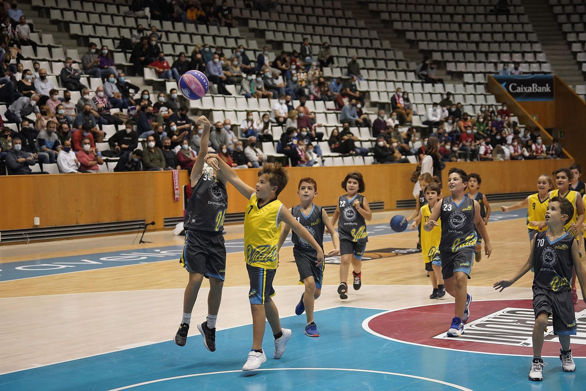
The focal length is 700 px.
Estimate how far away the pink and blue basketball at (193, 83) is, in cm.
700.8
